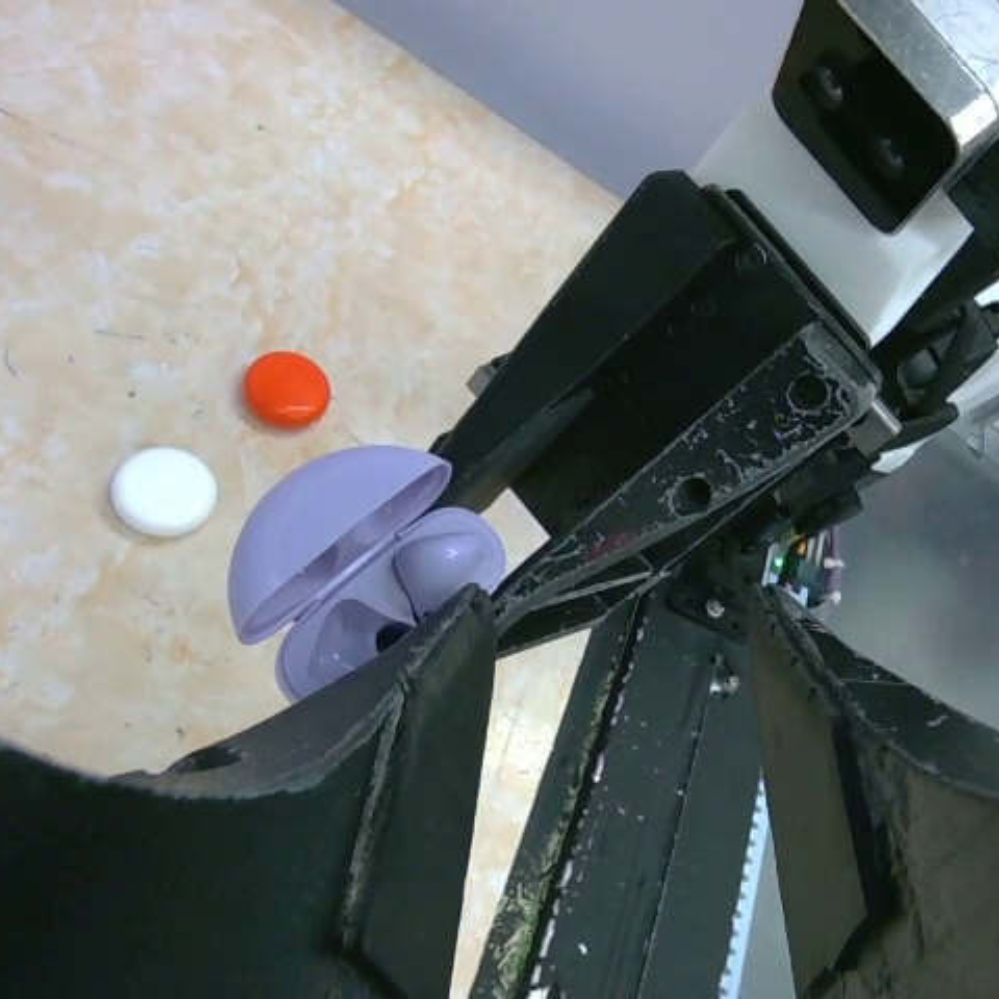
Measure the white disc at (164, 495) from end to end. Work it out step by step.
Physical size ~ 4.7 cm
Edges: (164, 448), (164, 535)
Apparent size = 535 - 448 = 87 px
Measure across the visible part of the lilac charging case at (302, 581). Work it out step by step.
Physical size ~ 4.1 cm
Edges: (234, 621), (427, 510)
Apparent size = sqrt((427 - 234)**2 + (621 - 510)**2) = 223 px
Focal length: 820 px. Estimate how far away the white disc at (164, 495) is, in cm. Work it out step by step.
Depth = focal length * physical size / apparent size = 820 * 4.7 / 87 = 44.3 cm
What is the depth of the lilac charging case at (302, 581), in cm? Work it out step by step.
Depth = focal length * physical size / apparent size = 820 * 4.1 / 223 = 15.1 cm
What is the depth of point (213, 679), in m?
0.413
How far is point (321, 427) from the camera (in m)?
0.500
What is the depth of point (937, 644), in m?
0.688
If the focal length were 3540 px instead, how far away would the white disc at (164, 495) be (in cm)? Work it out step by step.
Depth = focal length * physical size / apparent size = 3540 * 4.7 / 87 = 191.2 cm
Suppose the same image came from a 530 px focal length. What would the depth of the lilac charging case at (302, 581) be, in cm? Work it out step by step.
Depth = focal length * physical size / apparent size = 530 * 4.1 / 223 = 9.7 cm
